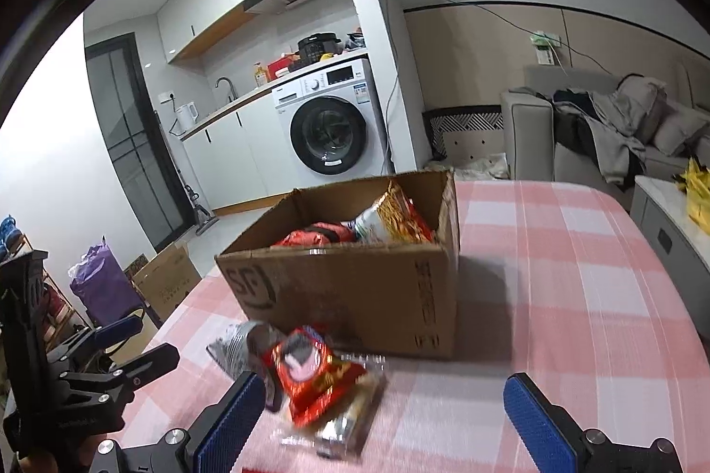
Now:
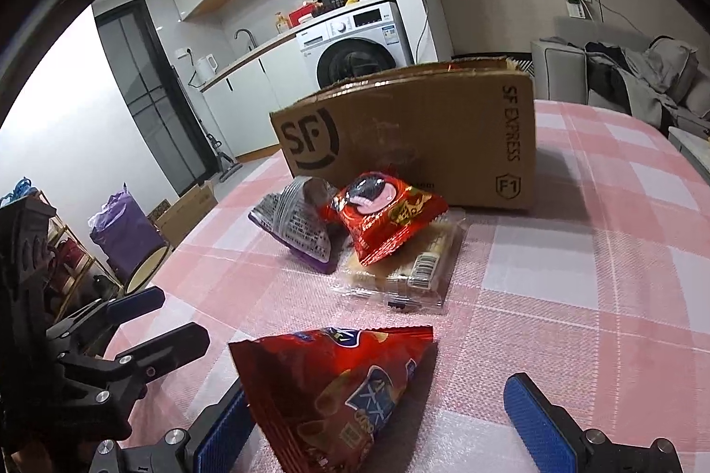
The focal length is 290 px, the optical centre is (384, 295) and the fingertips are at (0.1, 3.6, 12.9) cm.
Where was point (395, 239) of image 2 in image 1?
[319, 403]
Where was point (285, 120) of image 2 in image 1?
[227, 266]
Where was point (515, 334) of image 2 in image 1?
out of view
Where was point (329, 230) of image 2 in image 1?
[272, 375]
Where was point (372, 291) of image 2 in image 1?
[304, 440]
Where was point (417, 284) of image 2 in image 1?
[336, 444]
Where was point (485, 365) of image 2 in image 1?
out of view
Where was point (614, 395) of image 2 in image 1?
out of view
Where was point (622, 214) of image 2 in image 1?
[551, 345]
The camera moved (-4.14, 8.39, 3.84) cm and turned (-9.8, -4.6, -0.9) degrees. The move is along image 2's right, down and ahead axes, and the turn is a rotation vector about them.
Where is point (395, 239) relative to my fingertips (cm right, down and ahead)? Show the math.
Same point in image 1: (319, 403)
Lens distortion: too large to triangulate
Estimated depth ≈ 18.6 cm
Right of the camera = (x - centre x) * depth / focal length = (395 - 384) * 18.6 / 290 = 0.7 cm
Down from the camera = (y - centre y) * depth / focal length = (239 - 295) * 18.6 / 290 = -3.6 cm
Offset = (right, down, depth) - fingertips = (0.7, -3.6, 18.6) - (0.1, 3.6, 12.9) = (0.6, -7.2, 5.7) cm
Between the fingers? no
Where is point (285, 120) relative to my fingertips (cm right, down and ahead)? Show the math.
Same point in image 1: (227, 266)
Lens distortion: too large to triangulate
Estimated depth ≈ 21.1 cm
Right of the camera ≈ -8.8 cm
Down from the camera ≈ -15.6 cm
Offset = (right, down, depth) - fingertips = (-8.8, -15.6, 21.1) - (0.1, 3.6, 12.9) = (-8.9, -19.2, 8.2) cm
Between the fingers? no
